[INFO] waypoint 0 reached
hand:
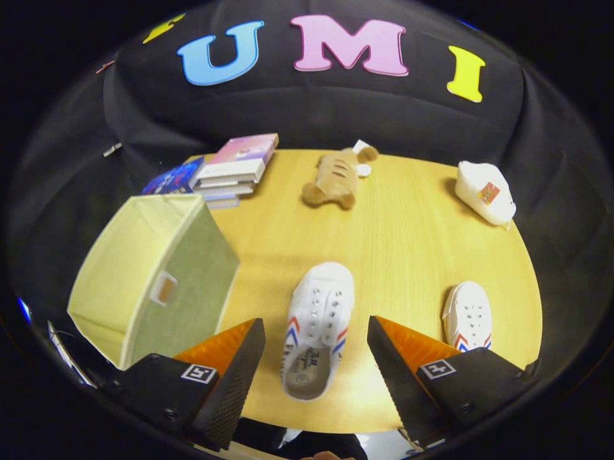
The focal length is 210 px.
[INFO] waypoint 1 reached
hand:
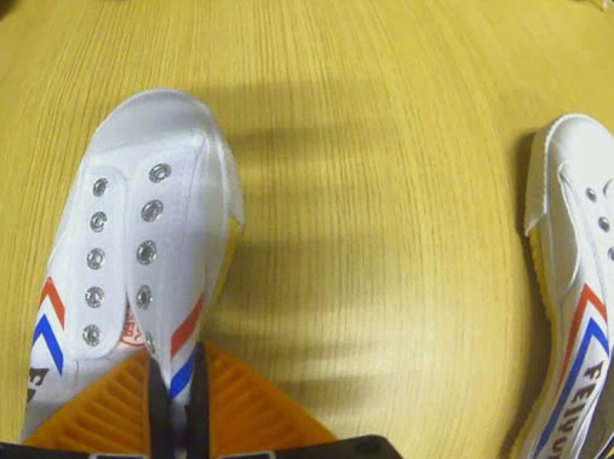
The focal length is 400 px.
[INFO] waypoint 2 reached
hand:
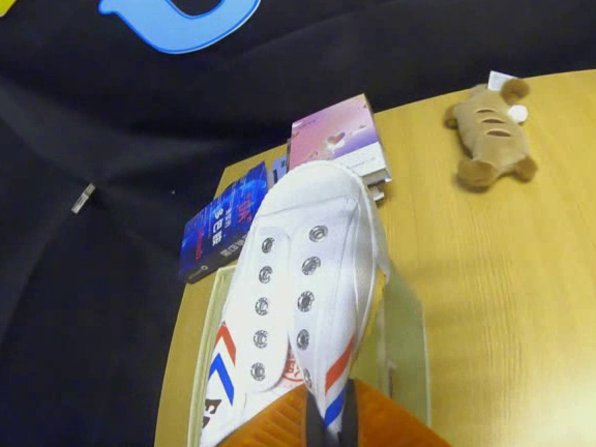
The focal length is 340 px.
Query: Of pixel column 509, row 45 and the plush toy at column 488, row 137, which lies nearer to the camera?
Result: the plush toy at column 488, row 137
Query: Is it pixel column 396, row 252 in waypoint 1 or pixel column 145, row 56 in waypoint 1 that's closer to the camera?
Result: pixel column 396, row 252 in waypoint 1
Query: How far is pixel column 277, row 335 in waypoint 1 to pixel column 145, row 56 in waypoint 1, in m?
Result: 0.233 metres
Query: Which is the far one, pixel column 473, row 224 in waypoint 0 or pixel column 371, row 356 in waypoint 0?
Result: pixel column 473, row 224 in waypoint 0
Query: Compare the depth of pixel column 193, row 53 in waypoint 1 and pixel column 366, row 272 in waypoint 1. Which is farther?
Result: pixel column 193, row 53 in waypoint 1
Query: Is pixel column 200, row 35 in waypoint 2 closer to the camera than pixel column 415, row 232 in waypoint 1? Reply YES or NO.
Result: NO
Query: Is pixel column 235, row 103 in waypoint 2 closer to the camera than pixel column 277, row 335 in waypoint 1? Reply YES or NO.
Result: NO
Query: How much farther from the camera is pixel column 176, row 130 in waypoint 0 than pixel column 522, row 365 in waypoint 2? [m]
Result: 0.413 metres
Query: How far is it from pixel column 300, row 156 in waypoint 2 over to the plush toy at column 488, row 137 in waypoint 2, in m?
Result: 0.302 metres
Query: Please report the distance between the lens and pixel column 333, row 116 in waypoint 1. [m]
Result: 0.226 metres
